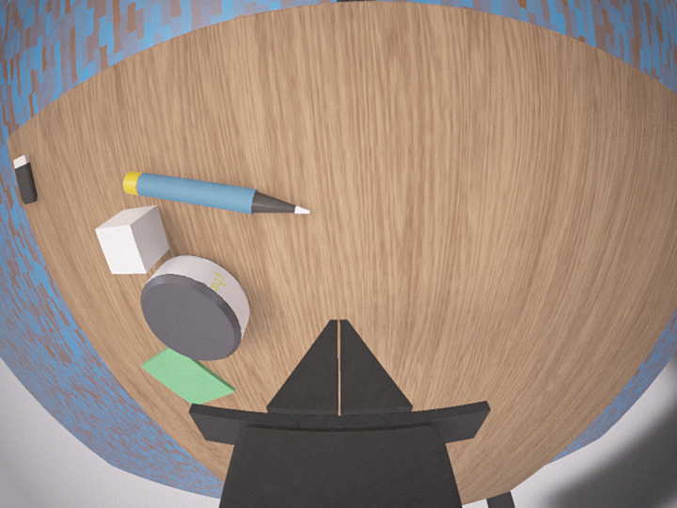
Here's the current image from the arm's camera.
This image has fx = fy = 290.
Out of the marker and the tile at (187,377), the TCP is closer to the marker.
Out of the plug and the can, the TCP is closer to the can.
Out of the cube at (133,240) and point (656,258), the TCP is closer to the cube at (133,240).
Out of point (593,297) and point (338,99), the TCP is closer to point (338,99).
